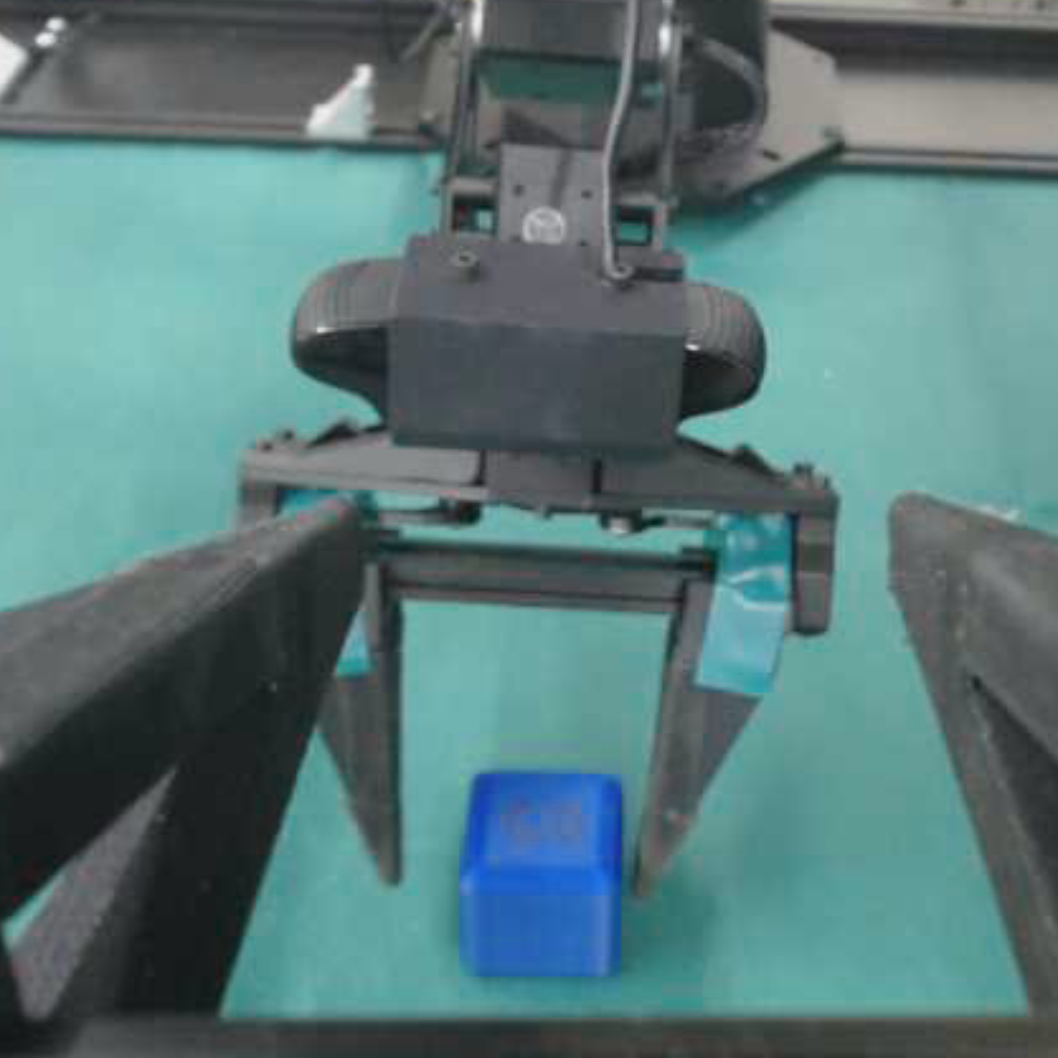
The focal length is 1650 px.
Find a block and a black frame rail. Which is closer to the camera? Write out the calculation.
Block: at (544, 871), depth ≈ 40.0 cm
Black frame rail: at (993, 82), depth ≈ 82.0 cm
Comparison: 40.0 < 82.0
Closer: block
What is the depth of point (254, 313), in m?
0.640
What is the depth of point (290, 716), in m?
0.139
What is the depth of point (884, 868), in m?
0.459
